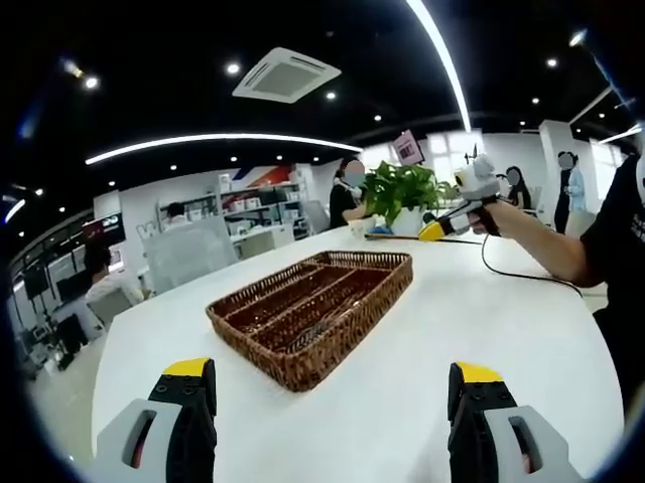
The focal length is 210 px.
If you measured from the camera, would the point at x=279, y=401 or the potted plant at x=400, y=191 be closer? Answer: the point at x=279, y=401
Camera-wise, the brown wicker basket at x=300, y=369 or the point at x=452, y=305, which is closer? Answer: the brown wicker basket at x=300, y=369
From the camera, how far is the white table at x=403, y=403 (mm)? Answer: ~150 millimeters
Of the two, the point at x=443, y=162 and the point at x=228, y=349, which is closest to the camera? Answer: the point at x=228, y=349
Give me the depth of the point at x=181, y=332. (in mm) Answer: ~337 millimeters
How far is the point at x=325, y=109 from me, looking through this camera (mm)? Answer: ~3016 millimeters
